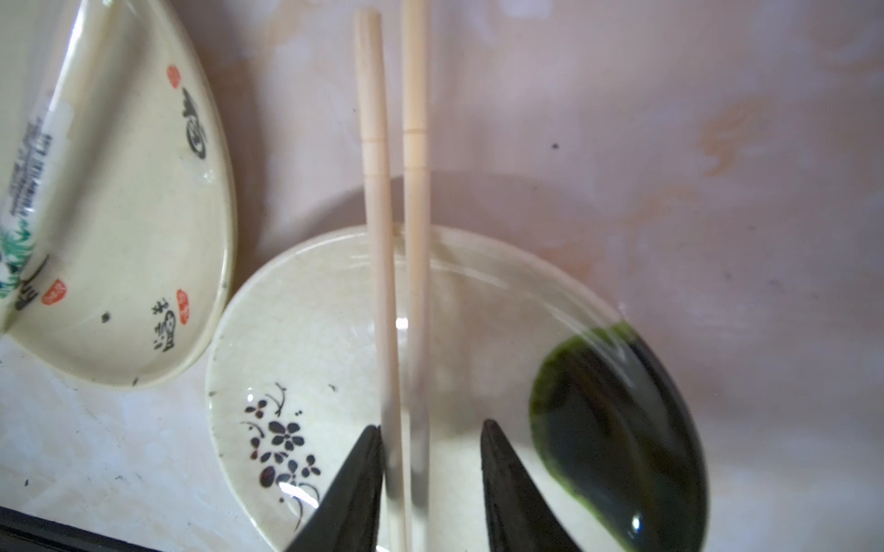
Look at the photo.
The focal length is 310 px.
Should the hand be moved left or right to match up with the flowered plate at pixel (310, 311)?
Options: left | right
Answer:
left
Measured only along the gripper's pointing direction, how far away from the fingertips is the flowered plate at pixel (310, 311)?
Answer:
16 millimetres
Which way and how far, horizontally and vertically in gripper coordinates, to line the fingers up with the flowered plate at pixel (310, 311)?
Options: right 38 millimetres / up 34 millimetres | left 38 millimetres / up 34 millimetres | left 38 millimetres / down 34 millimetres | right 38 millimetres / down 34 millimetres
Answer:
left 38 millimetres / up 34 millimetres
